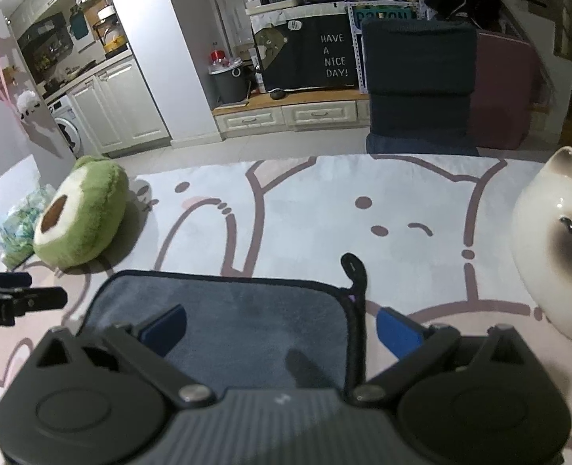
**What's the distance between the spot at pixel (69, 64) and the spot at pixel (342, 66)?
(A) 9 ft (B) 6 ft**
(A)

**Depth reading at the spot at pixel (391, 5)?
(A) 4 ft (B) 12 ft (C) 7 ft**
(A)

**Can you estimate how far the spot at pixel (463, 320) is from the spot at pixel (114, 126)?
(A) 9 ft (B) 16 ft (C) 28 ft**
(A)

